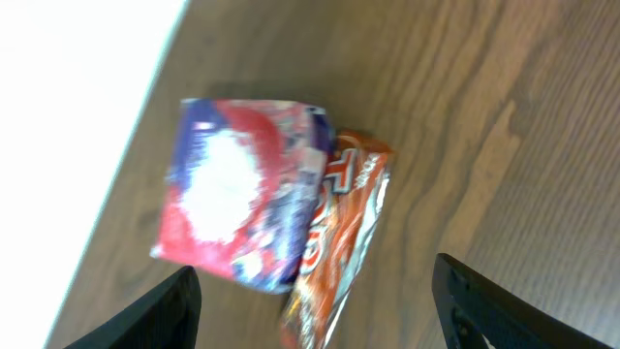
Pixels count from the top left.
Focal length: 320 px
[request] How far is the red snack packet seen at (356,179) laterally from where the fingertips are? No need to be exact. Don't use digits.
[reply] three centimetres right
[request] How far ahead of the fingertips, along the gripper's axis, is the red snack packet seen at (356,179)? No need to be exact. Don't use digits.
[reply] eleven centimetres
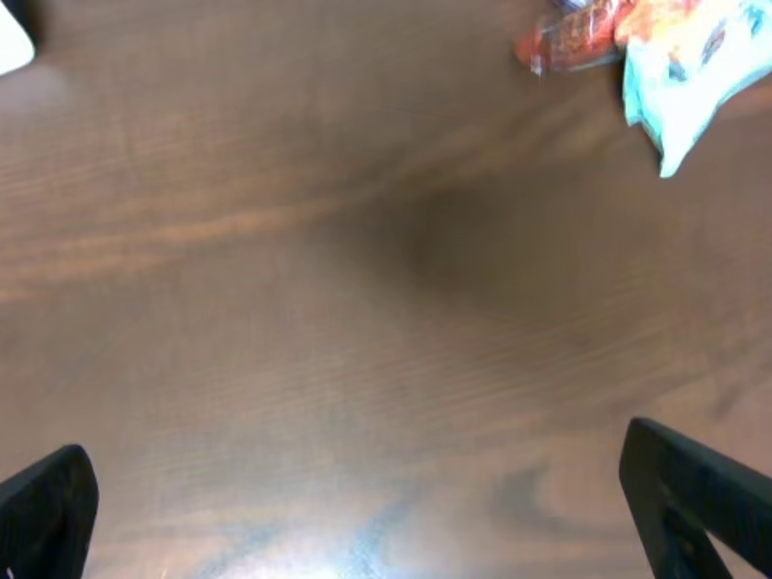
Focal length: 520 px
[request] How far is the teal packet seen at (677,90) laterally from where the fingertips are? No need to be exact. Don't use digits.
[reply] twenty centimetres right
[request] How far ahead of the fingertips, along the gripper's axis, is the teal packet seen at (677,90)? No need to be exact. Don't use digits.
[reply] twenty-six centimetres
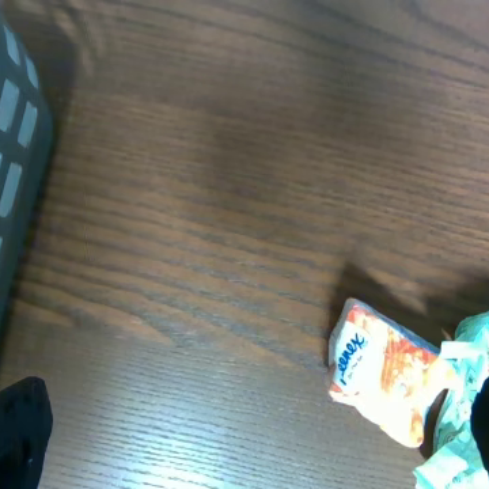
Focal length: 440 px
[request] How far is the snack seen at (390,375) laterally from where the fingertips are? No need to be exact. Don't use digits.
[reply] six centimetres right
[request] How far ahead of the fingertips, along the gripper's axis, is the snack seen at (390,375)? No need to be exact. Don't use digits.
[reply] nine centimetres
